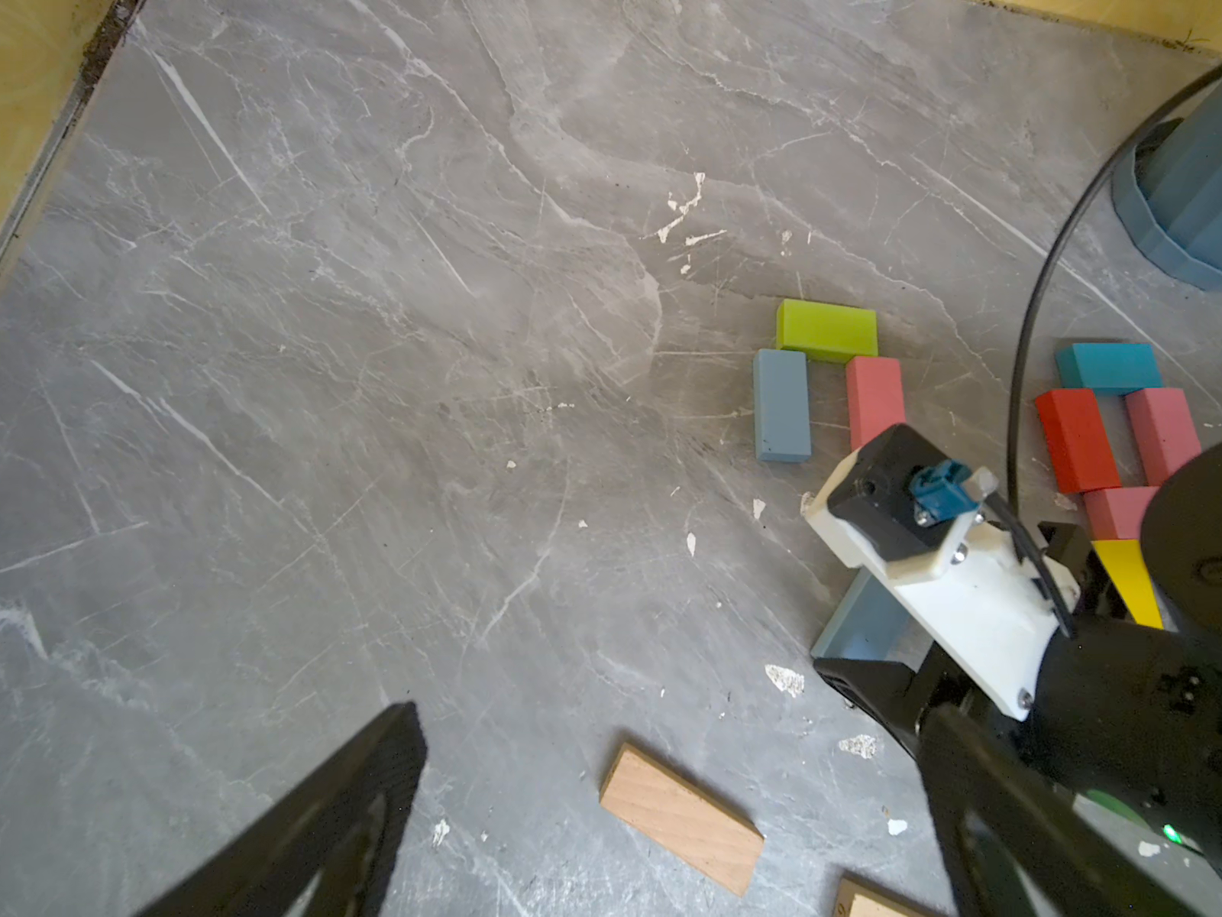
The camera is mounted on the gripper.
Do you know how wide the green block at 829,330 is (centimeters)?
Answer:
3.4 cm
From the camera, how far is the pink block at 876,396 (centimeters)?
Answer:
30.5 cm
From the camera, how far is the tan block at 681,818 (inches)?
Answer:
9.2 in
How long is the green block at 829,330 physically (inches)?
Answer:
2.5 in
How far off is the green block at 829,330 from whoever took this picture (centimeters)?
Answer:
31.3 cm
